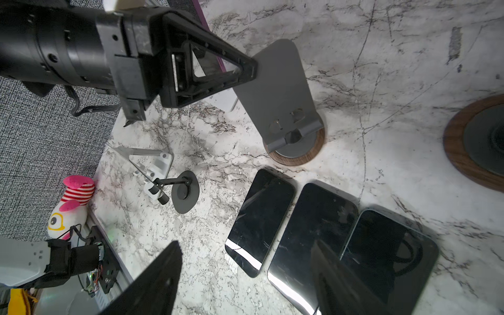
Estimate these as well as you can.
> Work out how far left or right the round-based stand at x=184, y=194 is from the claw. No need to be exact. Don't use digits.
Twelve centimetres to the left
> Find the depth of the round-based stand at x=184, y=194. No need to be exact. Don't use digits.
Thirty-seven centimetres
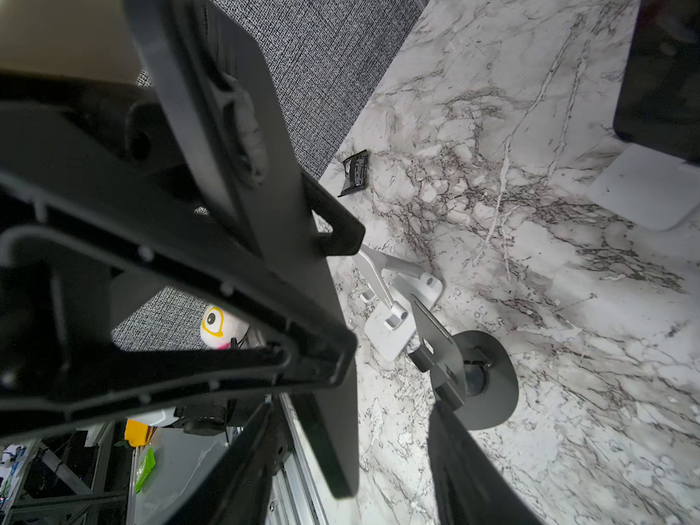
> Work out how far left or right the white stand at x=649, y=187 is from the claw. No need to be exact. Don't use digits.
Twenty-five centimetres to the right
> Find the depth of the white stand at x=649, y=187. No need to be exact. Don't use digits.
Twenty-four centimetres
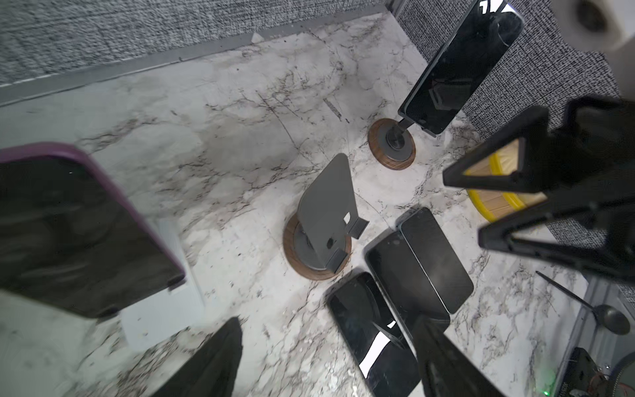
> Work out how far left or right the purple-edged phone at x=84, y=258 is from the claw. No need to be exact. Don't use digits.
Fourteen centimetres to the left
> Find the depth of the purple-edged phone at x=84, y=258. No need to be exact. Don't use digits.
Thirteen centimetres
